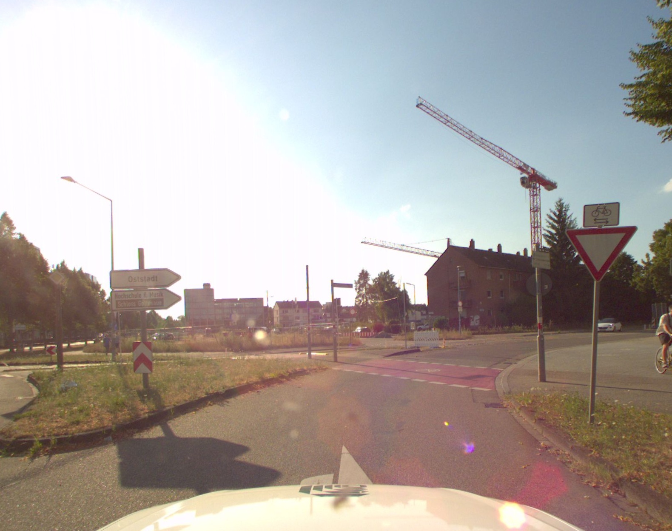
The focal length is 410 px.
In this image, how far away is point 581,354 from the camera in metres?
16.8

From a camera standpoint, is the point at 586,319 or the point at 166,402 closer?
the point at 166,402

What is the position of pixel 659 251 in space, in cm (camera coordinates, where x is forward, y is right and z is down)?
(7331, 5548, -190)

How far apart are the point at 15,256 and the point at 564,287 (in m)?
68.0

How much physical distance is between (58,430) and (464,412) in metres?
6.34

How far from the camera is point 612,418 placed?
5.72 m

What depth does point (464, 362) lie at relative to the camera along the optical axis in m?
15.5

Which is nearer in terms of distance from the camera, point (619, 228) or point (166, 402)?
point (619, 228)

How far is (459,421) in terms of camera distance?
246 inches

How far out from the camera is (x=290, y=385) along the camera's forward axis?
10.5m

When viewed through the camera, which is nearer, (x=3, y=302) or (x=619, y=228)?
(x=619, y=228)

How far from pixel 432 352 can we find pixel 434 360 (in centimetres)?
469

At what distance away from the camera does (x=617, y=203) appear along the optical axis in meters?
5.92

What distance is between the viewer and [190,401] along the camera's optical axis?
7778 millimetres

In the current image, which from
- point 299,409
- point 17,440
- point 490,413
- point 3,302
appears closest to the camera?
point 17,440

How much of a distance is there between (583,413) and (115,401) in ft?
25.6

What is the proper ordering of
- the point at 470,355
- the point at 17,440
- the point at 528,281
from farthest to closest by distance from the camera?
the point at 470,355, the point at 528,281, the point at 17,440

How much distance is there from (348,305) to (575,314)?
39486mm

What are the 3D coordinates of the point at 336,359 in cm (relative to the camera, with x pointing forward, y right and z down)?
(1797, 2, 418)

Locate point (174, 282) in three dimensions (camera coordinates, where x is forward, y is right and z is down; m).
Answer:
(10.08, -3.96, 0.45)

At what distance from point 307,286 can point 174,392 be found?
468 inches

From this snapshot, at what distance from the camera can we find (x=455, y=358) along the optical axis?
17067 millimetres

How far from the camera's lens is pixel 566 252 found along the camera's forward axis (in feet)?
200
